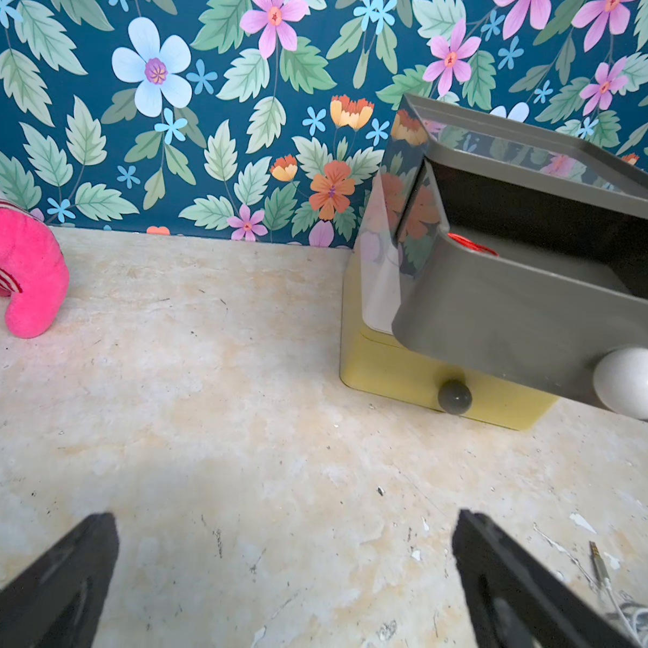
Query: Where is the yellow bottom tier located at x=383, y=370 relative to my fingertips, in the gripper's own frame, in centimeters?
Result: right 8.5 cm, down 10.0 cm and forward 22.4 cm
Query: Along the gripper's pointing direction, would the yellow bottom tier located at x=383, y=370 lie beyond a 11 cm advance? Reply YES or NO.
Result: YES
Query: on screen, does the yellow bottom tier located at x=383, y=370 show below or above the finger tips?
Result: above
